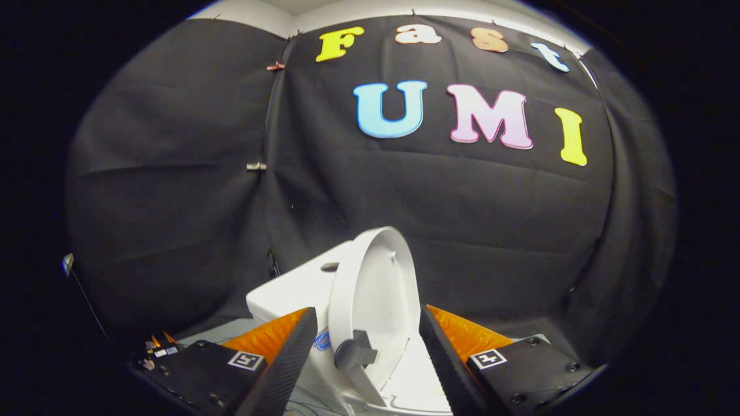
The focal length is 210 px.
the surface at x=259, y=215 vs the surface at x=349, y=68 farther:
the surface at x=259, y=215
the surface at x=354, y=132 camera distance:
34.7 inches
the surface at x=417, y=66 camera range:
30.2 inches
